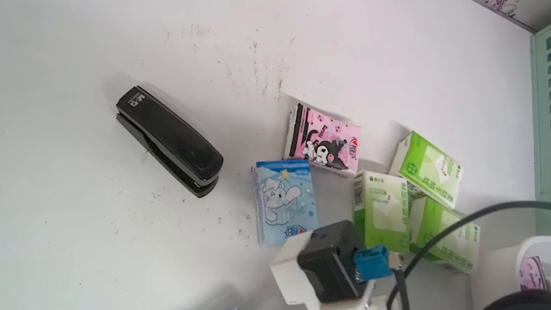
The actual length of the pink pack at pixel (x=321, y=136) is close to 7 cm.
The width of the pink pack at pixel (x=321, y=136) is 5 cm.
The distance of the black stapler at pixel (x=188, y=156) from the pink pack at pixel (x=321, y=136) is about 14 cm.
